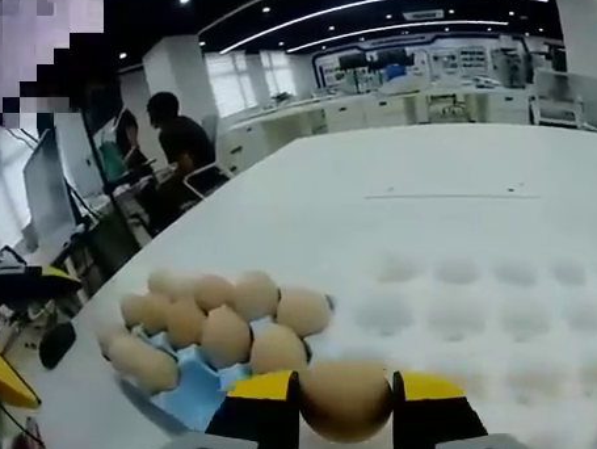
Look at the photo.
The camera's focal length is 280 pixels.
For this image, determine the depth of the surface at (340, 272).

About 0.293 metres

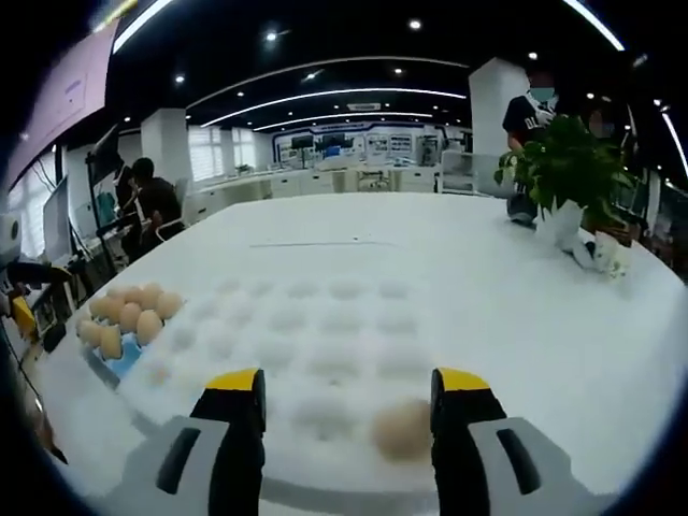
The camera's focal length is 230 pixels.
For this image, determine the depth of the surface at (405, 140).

About 5.426 metres

